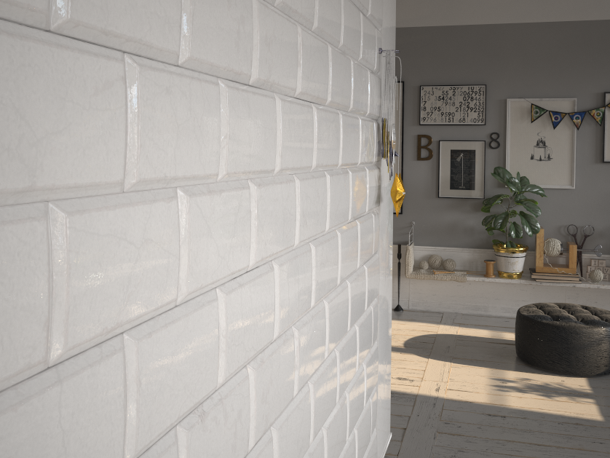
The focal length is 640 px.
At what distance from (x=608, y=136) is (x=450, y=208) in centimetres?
149

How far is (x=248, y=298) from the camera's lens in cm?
83

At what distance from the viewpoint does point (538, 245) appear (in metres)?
5.45

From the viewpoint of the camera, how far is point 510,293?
19.1 ft

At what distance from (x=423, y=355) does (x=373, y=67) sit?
3.47 meters

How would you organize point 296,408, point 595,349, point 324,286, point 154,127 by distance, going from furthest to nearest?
point 595,349 > point 324,286 > point 296,408 > point 154,127

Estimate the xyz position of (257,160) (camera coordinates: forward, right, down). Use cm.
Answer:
(83, -6, -9)

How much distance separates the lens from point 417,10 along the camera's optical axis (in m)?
5.75

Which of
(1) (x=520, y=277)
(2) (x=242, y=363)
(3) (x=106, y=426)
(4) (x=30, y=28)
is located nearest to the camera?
(4) (x=30, y=28)

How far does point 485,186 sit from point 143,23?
5.51m

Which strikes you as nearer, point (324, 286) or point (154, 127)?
point (154, 127)

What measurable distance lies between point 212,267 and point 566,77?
5475mm

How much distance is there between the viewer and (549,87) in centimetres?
550

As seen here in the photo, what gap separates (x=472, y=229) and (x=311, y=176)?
498cm

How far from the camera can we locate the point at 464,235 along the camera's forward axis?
587 cm

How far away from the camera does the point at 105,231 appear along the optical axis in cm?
52

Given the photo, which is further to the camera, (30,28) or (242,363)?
(242,363)

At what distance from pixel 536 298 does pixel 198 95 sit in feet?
18.3

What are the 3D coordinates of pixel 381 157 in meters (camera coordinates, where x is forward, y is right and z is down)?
(1.68, 0.20, -0.19)

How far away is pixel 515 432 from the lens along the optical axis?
347 centimetres

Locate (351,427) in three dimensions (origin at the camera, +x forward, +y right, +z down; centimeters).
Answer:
(148, 10, 44)

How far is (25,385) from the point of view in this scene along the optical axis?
455mm
